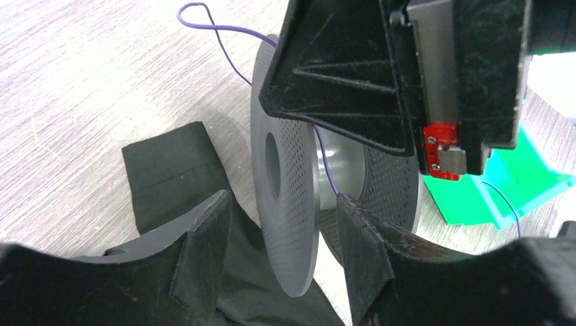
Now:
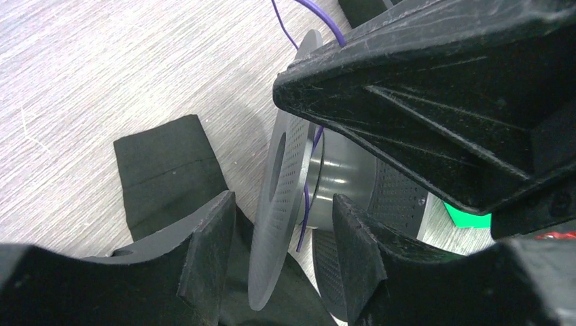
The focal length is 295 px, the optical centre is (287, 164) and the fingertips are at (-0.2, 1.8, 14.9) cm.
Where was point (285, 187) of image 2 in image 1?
[297, 186]
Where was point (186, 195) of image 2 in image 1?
[193, 199]
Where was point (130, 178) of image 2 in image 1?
[138, 183]
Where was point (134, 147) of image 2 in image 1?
[141, 153]
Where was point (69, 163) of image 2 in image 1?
[79, 169]
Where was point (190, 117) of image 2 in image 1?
[195, 124]
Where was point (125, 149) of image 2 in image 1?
[133, 155]
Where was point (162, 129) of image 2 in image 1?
[169, 135]
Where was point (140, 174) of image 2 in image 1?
[148, 179]
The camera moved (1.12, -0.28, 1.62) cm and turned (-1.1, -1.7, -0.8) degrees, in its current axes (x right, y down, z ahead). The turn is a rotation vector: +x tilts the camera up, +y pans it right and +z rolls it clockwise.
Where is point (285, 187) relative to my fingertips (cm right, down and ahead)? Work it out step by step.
Match in image 1: (297, 186)
Lens distortion: small
Corrected for the turn = (297, 186) rotated by (1.1, 1.7, 0.8) degrees = (305, 181)
Disparity in x = 305 - 285 = 20 px
Pixels from centre = 305 - 287 = 18 px
Depth = (focal length * move right - pixels from centre * move ahead) / disparity = (295 * 1.12 - 18 * 1.62) / 20 = (330.4 - 29.16) / 20 = 301.24 / 20 = 15.1 cm
Right of the camera = (x - centre x) * depth / focal length = (285 - 287) * 15.1 / 295 = -0.1 cm
Down from the camera = (y - centre y) * depth / focal length = (187 - 164) * 15.1 / 295 = 1.2 cm
From the fingertips = (right, down, depth) - fingertips = (-0.1, 1.2, 15.1) - (-0.2, 1.8, 14.9) = (0.1, -0.6, 0.2) cm
Between the fingers? maybe
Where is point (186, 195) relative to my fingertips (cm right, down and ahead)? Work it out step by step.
Match in image 1: (193, 199)
Lens distortion: small
Corrected for the turn = (193, 199) rotated by (1.1, 1.7, 0.8) degrees = (202, 192)
Disparity in x = 202 - 186 = 16 px
Pixels from centre = 202 - 287 = -85 px
Depth = (focal length * move right - pixels from centre * move ahead) / disparity = (295 * 1.12 - (-85) * 1.62) / 16 = (330.4 - (-137.7)) / 16 = 468.1 / 16 = 29.3 cm
Right of the camera = (x - centre x) * depth / focal length = (186 - 287) * 29.3 / 295 = -10.0 cm
Down from the camera = (y - centre y) * depth / focal length = (195 - 164) * 29.3 / 295 = 3.1 cm
From the fingertips = (right, down, depth) - fingertips = (-10.0, 3.1, 29.3) - (-0.2, 1.8, 14.9) = (-9.8, 1.3, 14.4) cm
Between the fingers? no
